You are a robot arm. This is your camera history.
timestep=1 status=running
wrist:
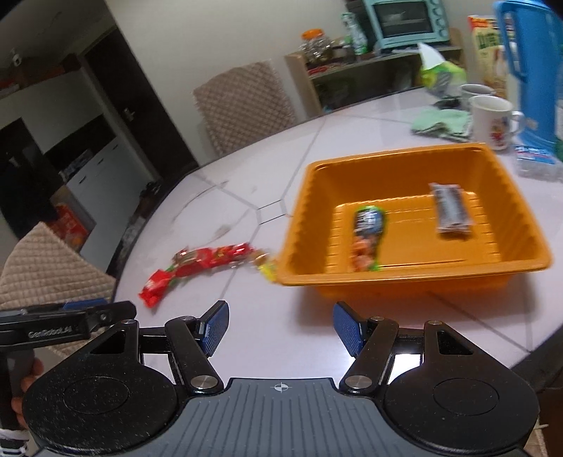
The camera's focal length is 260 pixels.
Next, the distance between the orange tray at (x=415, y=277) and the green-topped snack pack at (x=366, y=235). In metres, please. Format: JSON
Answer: {"result_m": 0.109}
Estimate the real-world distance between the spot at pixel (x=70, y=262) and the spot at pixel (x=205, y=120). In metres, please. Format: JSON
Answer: {"result_m": 0.913}
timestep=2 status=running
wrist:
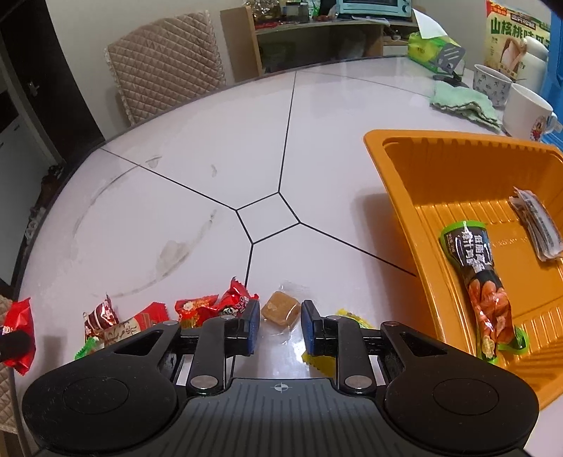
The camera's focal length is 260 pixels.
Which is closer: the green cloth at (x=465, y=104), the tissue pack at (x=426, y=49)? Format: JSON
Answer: {"result": "green cloth"}
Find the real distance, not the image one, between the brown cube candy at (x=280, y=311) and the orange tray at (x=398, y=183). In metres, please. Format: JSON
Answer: {"result_m": 0.109}
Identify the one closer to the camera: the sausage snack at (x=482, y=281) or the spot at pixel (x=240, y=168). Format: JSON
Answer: {"result": "sausage snack at (x=482, y=281)"}
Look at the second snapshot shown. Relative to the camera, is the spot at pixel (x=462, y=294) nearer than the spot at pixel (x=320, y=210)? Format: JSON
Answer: {"result": true}
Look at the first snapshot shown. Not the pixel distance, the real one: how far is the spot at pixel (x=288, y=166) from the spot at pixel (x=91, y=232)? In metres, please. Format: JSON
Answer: {"result_m": 2.140}
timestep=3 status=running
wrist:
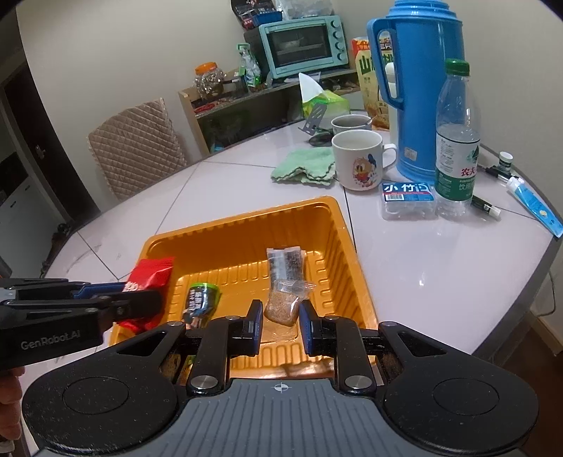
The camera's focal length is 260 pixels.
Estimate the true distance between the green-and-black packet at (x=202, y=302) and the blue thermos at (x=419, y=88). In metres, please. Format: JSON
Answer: {"result_m": 0.431}
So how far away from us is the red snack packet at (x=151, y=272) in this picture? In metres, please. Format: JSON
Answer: {"result_m": 0.179}
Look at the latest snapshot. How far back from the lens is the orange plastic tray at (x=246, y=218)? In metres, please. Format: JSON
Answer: {"result_m": 0.333}
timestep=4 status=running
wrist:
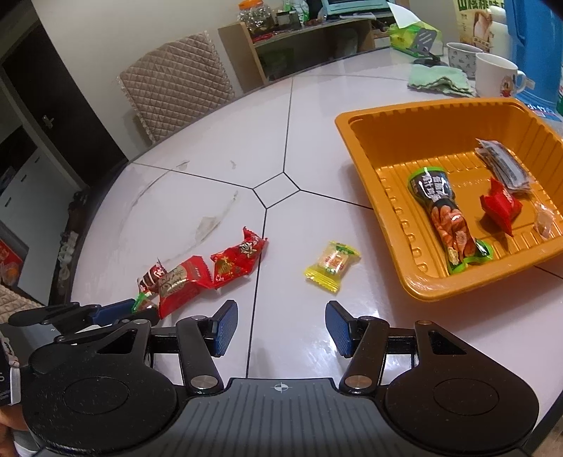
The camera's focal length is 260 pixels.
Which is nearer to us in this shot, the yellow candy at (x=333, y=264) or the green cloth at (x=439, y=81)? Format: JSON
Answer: {"result": "yellow candy"}
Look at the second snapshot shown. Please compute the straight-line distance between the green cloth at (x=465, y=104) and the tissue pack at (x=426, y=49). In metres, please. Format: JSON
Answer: {"result_m": 0.292}
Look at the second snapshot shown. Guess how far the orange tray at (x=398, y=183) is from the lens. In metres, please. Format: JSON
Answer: {"result_m": 0.149}
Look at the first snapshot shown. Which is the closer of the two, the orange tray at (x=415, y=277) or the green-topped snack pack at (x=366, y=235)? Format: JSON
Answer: {"result": "orange tray"}
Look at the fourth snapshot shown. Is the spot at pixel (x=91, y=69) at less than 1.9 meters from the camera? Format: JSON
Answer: {"result": true}
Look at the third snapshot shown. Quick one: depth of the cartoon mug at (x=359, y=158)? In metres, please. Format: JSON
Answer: {"result_m": 0.374}
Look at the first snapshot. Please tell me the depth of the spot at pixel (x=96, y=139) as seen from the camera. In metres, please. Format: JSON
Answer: {"result_m": 2.207}
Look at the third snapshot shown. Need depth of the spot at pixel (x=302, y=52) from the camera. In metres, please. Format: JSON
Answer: {"result_m": 1.064}
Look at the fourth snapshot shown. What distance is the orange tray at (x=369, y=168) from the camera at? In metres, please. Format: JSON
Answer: {"result_m": 0.193}
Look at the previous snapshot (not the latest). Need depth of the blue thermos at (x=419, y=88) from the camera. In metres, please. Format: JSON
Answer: {"result_m": 0.305}
